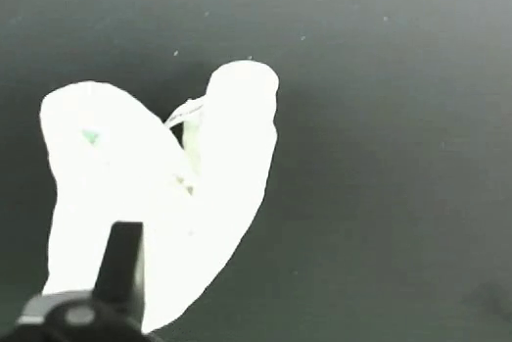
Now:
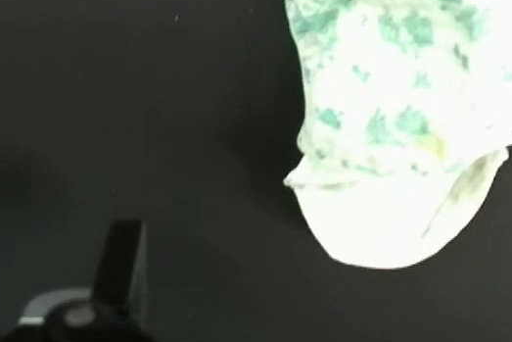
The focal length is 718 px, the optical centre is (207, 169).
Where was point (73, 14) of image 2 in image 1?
[169, 75]
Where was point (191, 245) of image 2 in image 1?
[285, 221]
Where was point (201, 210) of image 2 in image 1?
[288, 192]
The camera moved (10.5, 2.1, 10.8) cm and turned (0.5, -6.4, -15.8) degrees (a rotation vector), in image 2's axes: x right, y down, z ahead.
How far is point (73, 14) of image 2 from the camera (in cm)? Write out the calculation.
Same point in image 1: (169, 75)
Lens distortion: small
With the camera's turn undone = (169, 75) rotated by (-0.5, 6.4, 15.8) degrees = (275, 85)
Disparity in x = 275 - 73 = 202 px
Pixels from centre = 275 - 207 = 68 px
Depth = (focal length * move right - pixels from centre * move ahead) / disparity = (718 * 10.5 - 68 * 10.8) / 202 = (7539 - 734.4) / 202 = 6804.6 / 202 = 33.7 cm
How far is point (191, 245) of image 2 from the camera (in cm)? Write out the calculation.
Same point in image 1: (285, 221)
Lens distortion: small
With the camera's turn undone = (285, 221) rotated by (-0.5, 6.4, 15.8) degrees = (348, 259)
Disparity in x = 348 - 191 = 157 px
Pixels from centre = 348 - 207 = 141 px
Depth = (focal length * move right - pixels from centre * move ahead) / disparity = (718 * 10.5 - 141 * 10.8) / 157 = (7539 - 1522.8) / 157 = 6016.2 / 157 = 38.3 cm
